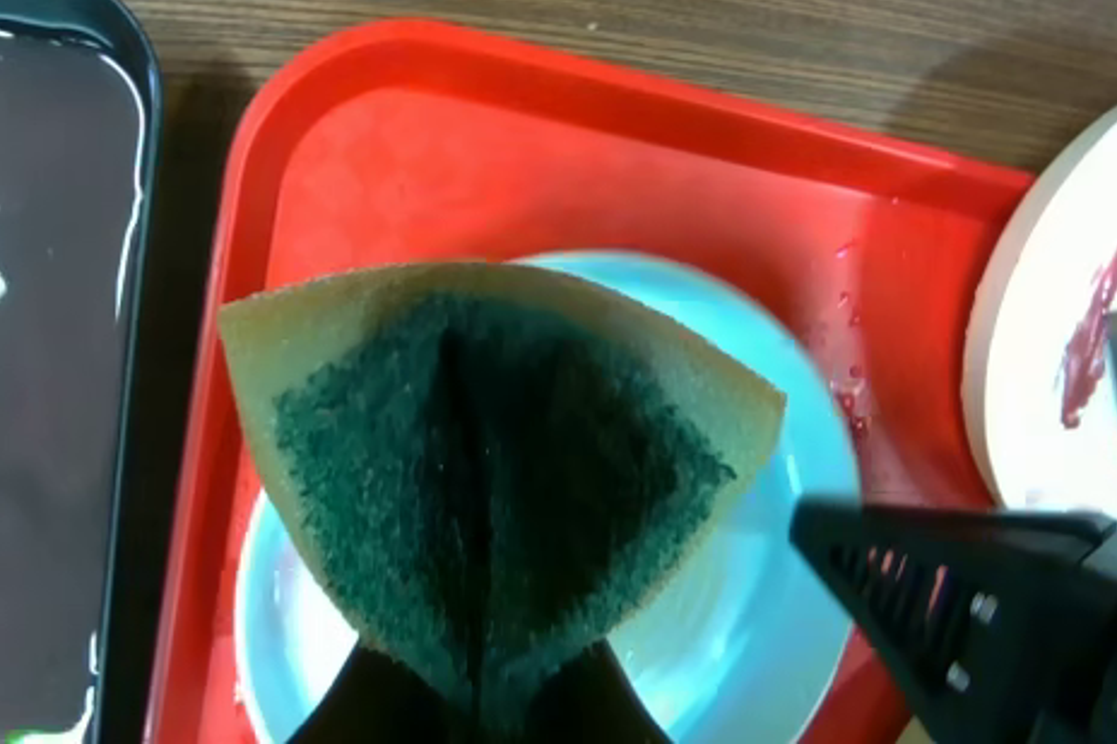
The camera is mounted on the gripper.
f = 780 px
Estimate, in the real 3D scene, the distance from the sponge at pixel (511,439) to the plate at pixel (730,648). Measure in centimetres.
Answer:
22 centimetres.
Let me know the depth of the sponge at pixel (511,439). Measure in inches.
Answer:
3 inches.
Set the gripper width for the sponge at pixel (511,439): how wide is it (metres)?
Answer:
0.04 metres.
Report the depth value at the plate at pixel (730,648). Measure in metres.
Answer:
0.25 metres.
